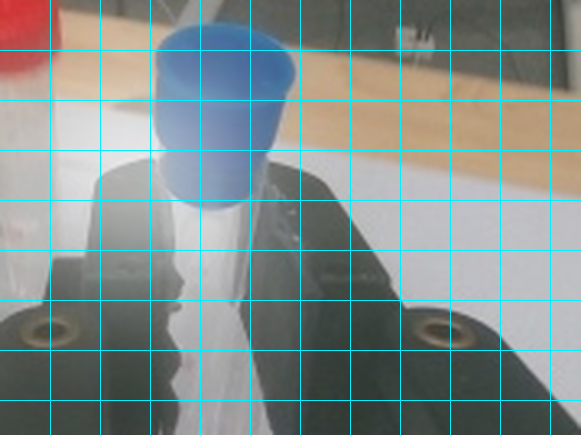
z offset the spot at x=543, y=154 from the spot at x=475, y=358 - 28.2 centimetres
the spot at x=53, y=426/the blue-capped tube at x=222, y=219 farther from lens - the blue-capped tube at x=222, y=219
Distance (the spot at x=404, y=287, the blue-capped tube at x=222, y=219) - 18.8 centimetres
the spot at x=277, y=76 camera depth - 7.1 centimetres
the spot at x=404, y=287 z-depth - 26.1 centimetres
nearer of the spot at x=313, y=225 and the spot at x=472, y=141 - the spot at x=313, y=225
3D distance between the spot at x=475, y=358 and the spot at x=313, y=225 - 2.5 centimetres
